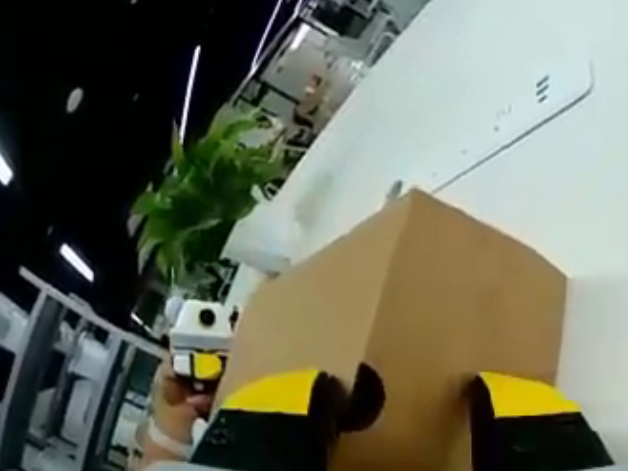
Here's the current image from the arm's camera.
Operator: Tell me if point (128, 338) is nearer to the camera than 5m. True or false?
Robot: true
Operator: Range to point (69, 285)? Measure in m. Just the number.
Robot: 3.89
Operator: Check whether the distance from the camera to point (569, 336) is below 0.19m. True or false?
Robot: true
Operator: Compute the depth of point (625, 191) in camera coordinates. Measure in m. Just the number.
Robot: 0.14
